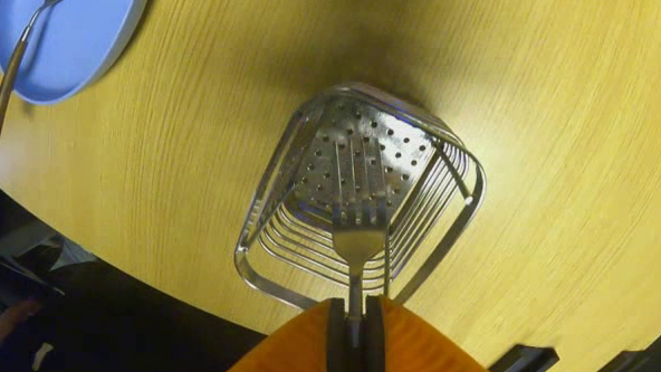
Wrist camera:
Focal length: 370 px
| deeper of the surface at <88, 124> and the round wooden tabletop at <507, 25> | The surface at <88, 124> |
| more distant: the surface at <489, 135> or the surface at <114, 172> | The surface at <114, 172> |
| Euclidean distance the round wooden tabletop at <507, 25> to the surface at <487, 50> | 0.9 inches |
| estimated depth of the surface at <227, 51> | 8.4 inches |
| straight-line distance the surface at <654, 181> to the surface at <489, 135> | 5.8 inches |
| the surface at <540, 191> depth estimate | 8.3 inches |
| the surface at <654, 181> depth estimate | 7.6 inches |
